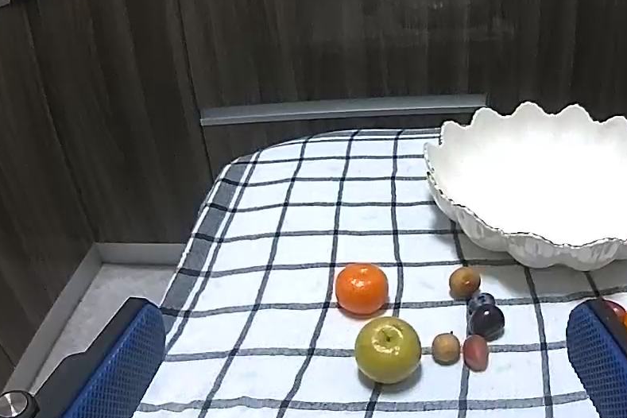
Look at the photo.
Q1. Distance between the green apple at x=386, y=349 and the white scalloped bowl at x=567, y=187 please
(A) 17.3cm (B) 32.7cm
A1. B

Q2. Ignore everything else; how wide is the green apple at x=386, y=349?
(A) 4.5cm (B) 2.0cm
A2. A

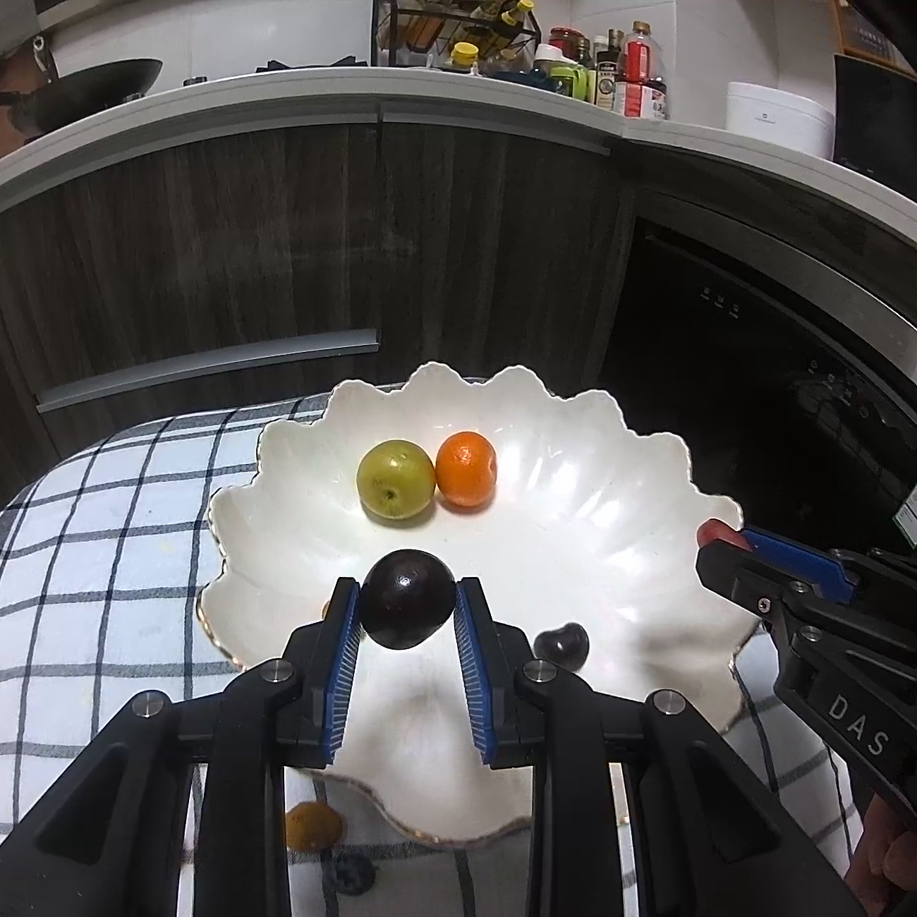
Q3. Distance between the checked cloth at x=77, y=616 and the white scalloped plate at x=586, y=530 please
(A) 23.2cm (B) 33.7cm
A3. B

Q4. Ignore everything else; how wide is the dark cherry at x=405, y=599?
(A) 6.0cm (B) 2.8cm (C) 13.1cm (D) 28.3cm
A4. B

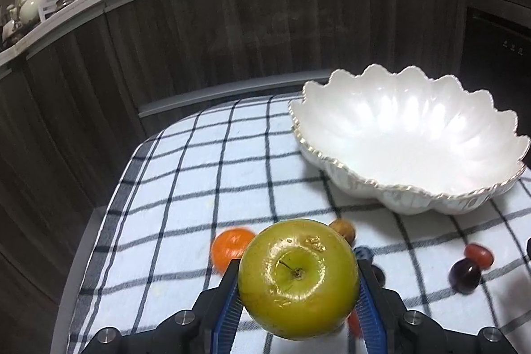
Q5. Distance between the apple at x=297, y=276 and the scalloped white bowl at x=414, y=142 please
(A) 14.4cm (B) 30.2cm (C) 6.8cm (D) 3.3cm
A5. B

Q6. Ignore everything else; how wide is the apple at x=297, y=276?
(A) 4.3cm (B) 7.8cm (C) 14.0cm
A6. A

